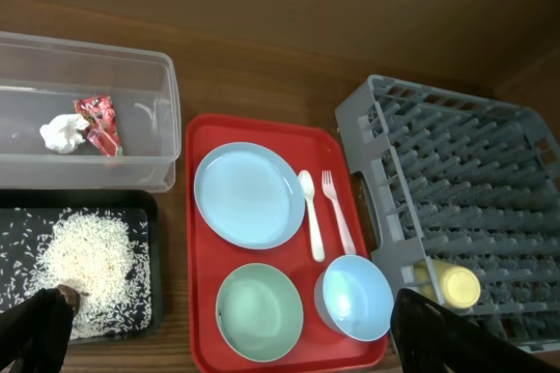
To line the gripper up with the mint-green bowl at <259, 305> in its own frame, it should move 1.5 inches right and 11.2 inches down.
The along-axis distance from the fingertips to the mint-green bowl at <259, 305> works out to 11.0 inches.
